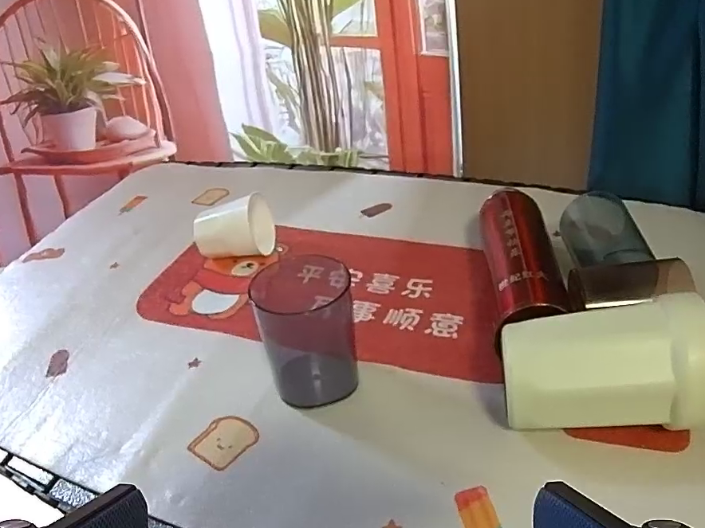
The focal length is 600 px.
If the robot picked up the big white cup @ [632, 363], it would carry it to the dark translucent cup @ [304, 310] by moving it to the left in the frame.
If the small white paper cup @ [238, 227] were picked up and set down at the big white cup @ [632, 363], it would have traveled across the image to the right.
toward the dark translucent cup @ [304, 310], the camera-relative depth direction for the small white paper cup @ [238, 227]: closer
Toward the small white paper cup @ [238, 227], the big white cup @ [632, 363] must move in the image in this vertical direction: up.
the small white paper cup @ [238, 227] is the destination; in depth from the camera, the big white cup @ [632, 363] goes farther
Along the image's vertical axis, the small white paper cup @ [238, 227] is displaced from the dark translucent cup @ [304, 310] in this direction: up.
